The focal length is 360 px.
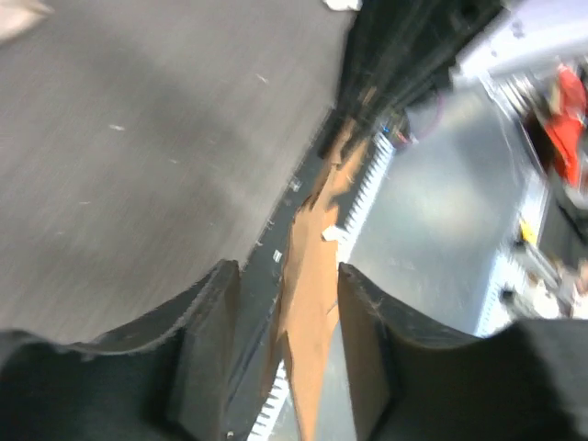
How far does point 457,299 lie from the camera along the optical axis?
62.9 cm

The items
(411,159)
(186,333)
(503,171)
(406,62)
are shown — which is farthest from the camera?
(503,171)

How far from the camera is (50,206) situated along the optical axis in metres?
0.322

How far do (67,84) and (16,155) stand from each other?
80 mm

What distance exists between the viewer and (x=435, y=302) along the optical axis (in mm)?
597

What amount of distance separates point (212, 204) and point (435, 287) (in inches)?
15.79

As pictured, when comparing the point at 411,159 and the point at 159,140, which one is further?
the point at 411,159

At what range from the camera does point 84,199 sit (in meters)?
0.336

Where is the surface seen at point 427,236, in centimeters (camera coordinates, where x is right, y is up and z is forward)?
(22.1, -2.3, 59.8)

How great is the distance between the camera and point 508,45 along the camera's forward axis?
0.382 m

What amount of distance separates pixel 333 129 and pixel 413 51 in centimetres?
4.5

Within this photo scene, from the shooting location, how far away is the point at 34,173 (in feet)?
1.039

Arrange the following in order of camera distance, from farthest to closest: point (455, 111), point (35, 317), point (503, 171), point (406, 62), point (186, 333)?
point (503, 171)
point (455, 111)
point (35, 317)
point (406, 62)
point (186, 333)

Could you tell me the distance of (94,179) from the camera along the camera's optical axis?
1.121 feet

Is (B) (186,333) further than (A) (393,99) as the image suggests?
No

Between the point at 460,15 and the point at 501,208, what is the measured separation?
69.7 cm

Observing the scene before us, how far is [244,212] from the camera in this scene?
42.5 cm

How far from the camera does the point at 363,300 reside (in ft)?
0.317

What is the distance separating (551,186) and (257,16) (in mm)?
793

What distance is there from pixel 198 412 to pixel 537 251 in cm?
84.1

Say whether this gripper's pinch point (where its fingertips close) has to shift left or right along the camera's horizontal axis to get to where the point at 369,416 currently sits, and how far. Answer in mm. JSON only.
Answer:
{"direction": "right", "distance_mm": 22}

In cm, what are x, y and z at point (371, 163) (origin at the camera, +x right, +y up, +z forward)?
(11.5, 8.7, 53.9)

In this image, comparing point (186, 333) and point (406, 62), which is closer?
point (186, 333)

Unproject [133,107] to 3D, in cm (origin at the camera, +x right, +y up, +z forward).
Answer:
(-16.4, 11.8, 36.5)

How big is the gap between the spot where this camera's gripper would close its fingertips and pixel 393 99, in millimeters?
85

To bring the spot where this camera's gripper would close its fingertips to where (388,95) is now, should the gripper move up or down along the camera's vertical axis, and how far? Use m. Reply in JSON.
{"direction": "up", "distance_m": 0.073}

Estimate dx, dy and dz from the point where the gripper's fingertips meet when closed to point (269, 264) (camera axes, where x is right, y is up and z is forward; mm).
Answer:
(-27, -32, 289)
